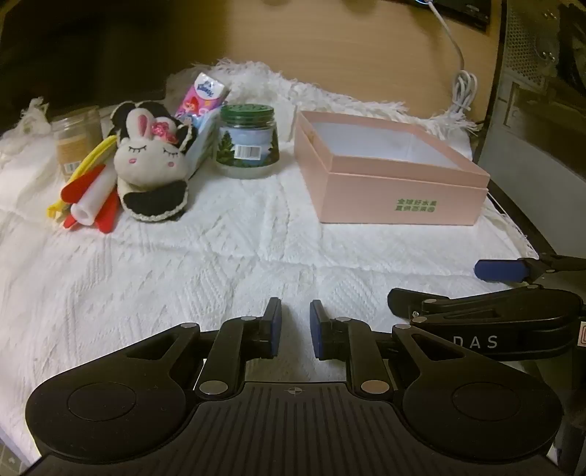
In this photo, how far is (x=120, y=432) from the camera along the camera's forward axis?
0.127ft

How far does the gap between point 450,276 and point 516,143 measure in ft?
0.93

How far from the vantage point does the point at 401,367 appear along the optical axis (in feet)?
0.25

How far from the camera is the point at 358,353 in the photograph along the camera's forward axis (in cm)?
7.6

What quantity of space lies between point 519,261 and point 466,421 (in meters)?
0.19

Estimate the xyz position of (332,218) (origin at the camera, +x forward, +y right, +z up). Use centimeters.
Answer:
(26.1, 3.7, 2.5)

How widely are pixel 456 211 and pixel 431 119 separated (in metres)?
0.23

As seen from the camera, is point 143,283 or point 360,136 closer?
point 143,283

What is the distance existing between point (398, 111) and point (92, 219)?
0.48m

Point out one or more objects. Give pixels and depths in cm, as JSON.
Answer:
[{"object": "tan-filled jar", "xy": [77, 141], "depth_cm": 26.0}, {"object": "tissue pack", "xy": [201, 98], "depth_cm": 33.0}]

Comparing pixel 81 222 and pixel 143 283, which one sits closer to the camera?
pixel 143 283

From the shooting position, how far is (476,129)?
1.237 ft

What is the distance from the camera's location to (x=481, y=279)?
0.20 meters

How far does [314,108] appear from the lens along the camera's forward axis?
16.33 inches

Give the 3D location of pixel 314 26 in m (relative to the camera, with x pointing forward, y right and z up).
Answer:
(0.372, 0.038, 0.387)

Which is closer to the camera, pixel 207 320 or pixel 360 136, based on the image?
pixel 207 320

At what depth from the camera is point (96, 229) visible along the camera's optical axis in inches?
8.94

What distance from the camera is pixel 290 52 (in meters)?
0.41
